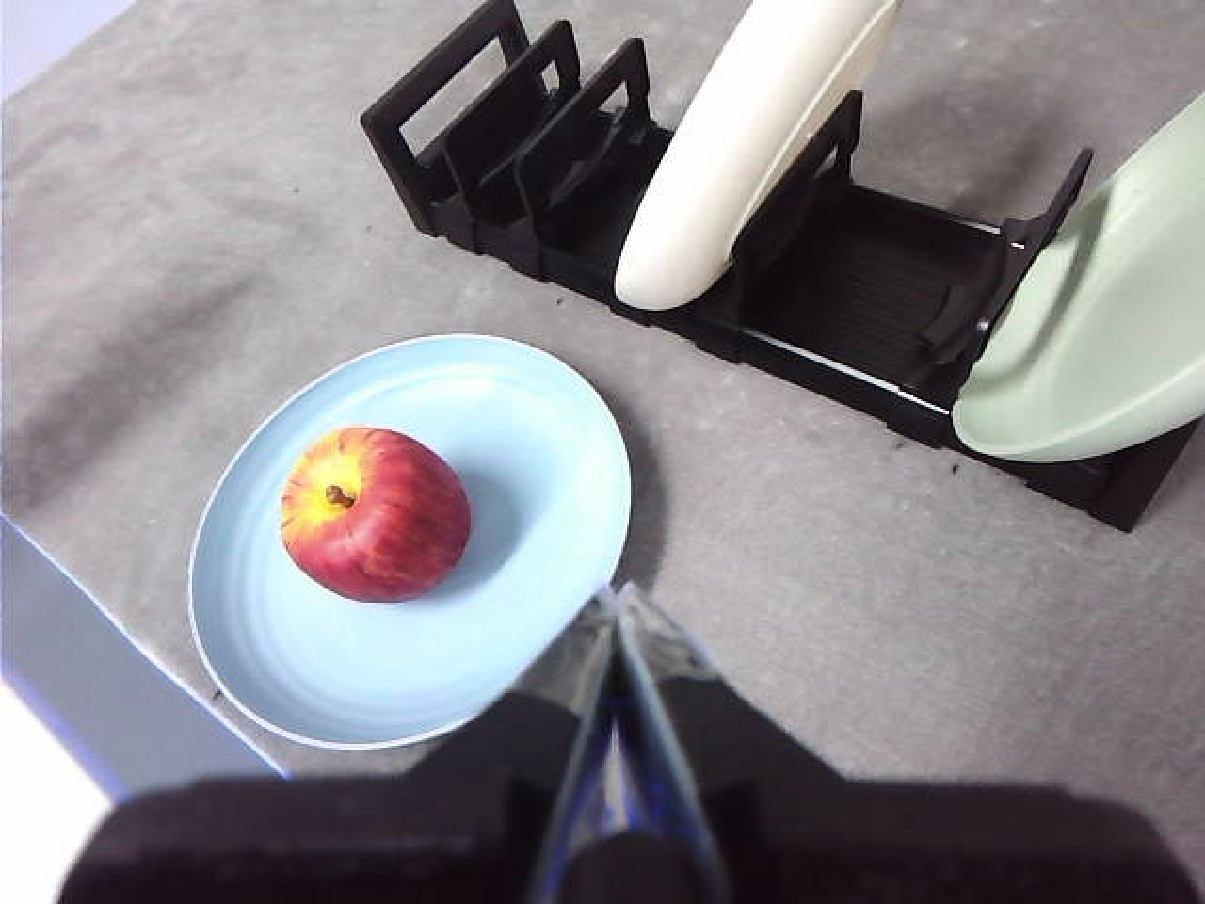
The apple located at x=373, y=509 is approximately 75 millimetres in width.
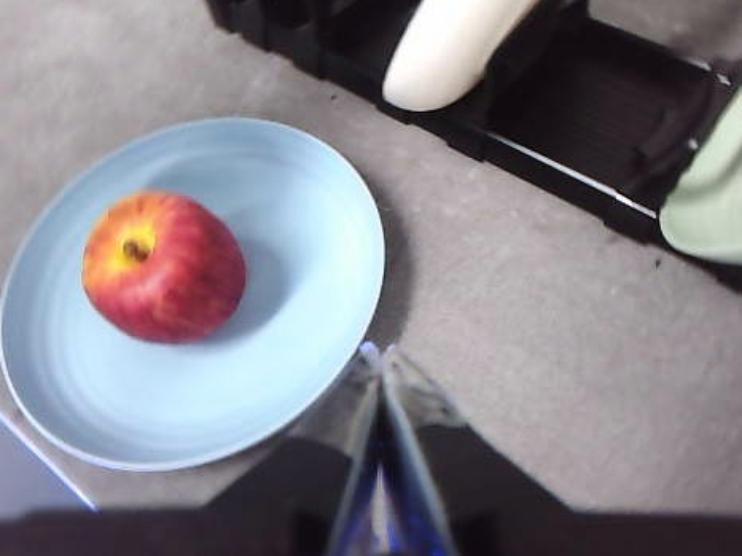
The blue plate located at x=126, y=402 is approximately 200 millimetres in width.
